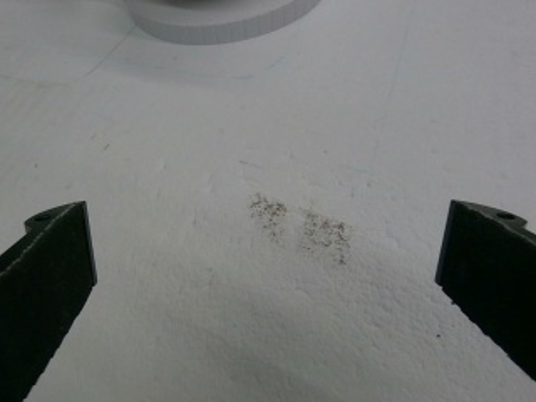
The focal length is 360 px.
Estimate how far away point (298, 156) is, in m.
0.193
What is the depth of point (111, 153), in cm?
21.5
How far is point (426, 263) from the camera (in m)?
0.152
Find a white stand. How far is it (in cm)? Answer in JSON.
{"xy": [185, 20], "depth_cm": 26.1}
